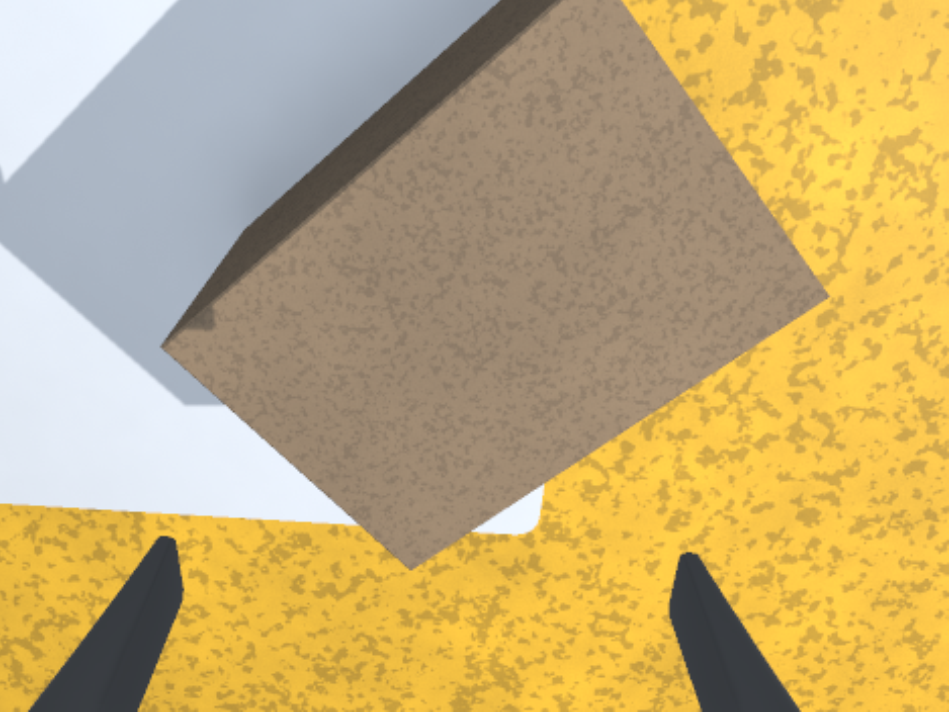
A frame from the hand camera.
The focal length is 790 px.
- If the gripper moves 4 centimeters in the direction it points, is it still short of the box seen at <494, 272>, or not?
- Yes
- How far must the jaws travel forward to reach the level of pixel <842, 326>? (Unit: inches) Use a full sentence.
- Along the gripper's pointing direction, pixel <842, 326> lies ahead of the fingertips by 7.5 inches.
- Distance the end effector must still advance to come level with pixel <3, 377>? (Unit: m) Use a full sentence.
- The fingertips would come level with pixel <3, 377> after a forward move of 0.189 meters.
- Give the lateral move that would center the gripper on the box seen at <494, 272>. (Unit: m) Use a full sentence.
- Centering the tool tip on the box seen at <494, 272> calls for a sideways translation of 0.015 meters right.
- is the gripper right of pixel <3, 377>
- Yes
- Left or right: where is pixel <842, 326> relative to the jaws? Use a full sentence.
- The side of the gripper that pixel <842, 326> is on is the right.
